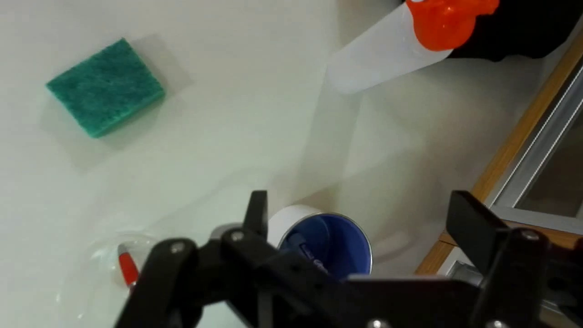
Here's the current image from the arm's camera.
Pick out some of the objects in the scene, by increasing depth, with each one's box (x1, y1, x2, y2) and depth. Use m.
1. white spray bottle: [327, 0, 499, 94]; 0.246 m
2. red marker: [118, 244, 139, 290]; 0.293 m
3. green sponge: [46, 39, 165, 138]; 0.311 m
4. clear plastic bowl: [56, 232, 158, 328]; 0.333 m
5. blue and white mug: [267, 205, 372, 280]; 0.382 m
6. black cloth: [448, 0, 583, 62]; 0.409 m

